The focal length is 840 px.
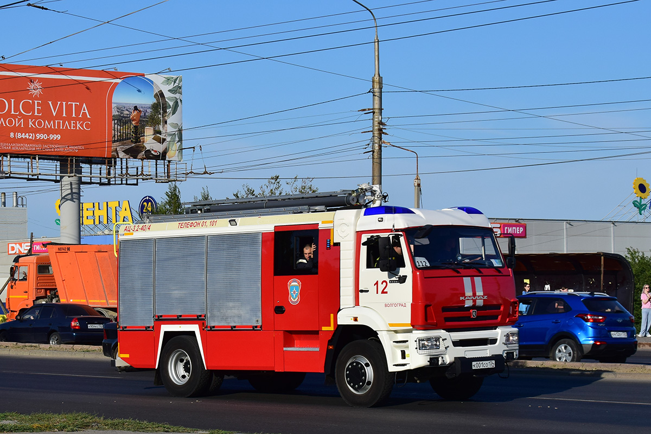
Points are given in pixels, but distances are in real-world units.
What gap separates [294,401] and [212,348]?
154cm

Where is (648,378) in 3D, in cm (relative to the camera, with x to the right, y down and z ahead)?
(587, 295, 1534)

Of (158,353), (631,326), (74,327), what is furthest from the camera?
(74,327)

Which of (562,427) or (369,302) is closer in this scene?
(562,427)

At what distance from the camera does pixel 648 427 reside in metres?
9.85

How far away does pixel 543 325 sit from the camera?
18453 millimetres

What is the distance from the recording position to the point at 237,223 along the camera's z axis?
13289mm

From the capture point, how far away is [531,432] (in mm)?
9555

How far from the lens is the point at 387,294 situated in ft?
37.9

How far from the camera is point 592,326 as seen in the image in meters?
17.7

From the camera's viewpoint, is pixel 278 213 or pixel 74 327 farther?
pixel 74 327

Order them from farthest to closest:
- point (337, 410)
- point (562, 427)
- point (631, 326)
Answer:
point (631, 326)
point (337, 410)
point (562, 427)

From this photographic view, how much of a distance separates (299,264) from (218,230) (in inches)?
66.3

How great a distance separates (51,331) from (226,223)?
15065 mm

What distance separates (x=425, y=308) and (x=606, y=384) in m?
5.45

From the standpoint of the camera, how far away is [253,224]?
1309 cm

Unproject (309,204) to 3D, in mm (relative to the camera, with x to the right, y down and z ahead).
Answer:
(-246, -187, 12945)

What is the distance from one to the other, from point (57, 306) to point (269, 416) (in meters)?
17.1

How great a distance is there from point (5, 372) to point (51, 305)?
789 centimetres

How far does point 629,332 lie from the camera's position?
1811cm

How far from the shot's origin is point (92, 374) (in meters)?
18.4

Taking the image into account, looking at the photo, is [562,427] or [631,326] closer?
[562,427]

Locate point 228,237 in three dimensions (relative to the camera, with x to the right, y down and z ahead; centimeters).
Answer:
(-153, 32, 1335)
